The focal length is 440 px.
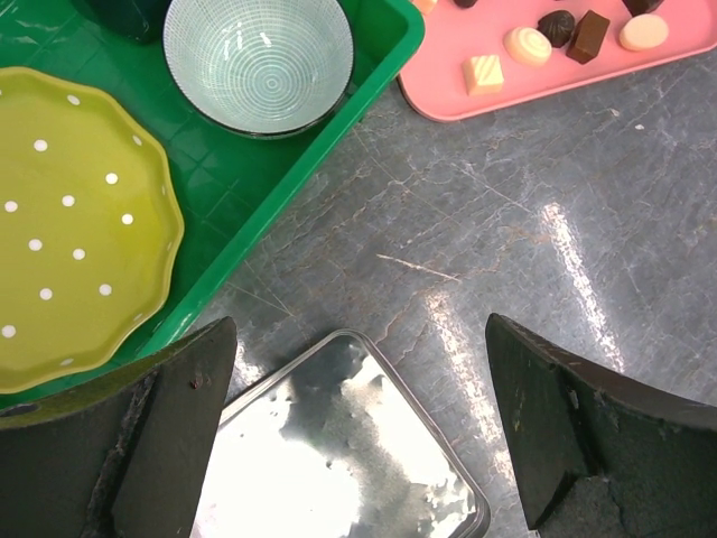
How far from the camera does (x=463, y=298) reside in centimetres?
33.4

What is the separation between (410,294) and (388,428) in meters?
0.10

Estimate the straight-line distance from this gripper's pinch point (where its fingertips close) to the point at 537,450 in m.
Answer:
0.07

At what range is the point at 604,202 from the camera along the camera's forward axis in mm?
360

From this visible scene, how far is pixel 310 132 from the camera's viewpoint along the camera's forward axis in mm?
311

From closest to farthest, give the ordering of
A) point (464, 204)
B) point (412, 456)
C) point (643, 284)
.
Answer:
point (412, 456), point (464, 204), point (643, 284)

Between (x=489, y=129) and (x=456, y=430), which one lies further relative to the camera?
(x=489, y=129)

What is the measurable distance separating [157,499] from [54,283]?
0.794ft

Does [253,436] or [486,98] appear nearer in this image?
[253,436]

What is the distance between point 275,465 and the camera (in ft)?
0.99

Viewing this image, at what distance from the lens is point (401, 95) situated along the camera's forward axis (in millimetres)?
337

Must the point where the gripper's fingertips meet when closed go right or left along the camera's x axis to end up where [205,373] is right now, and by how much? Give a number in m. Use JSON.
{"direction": "left", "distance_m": 0.042}

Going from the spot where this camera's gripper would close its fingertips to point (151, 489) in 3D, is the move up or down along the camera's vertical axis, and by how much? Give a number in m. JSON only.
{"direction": "down", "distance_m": 0.027}

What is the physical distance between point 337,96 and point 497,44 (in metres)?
0.17

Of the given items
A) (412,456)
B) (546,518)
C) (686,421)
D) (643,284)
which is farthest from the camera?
(643,284)

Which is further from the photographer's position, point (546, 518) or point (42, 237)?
point (42, 237)

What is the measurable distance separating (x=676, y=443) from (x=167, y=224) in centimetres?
28.8

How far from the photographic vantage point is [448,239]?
1.099ft

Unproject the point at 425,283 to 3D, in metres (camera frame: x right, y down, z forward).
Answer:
(0.045, 0.009, 0.330)

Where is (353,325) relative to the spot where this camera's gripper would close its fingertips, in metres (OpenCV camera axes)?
(-0.007, 0.021, 0.169)

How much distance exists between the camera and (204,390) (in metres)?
0.12

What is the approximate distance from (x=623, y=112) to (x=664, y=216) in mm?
95

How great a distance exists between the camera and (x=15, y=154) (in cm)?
27.7

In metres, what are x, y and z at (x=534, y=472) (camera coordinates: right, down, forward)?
(0.042, 0.049, 0.106)

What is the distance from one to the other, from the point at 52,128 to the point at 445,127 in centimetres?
27.2

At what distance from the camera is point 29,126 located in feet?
0.92

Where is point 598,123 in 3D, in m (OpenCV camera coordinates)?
(0.196, -0.123, 0.365)
